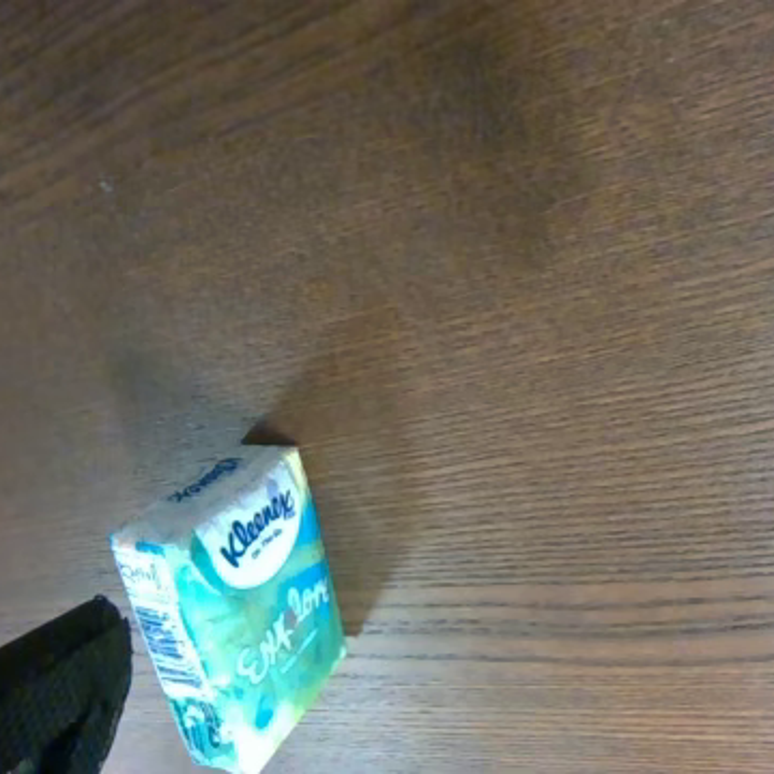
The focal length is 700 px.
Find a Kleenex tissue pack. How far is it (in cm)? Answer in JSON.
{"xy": [220, 551], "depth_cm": 17.3}
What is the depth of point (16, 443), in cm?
24.4
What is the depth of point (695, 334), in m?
0.15
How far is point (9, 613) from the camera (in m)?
0.29
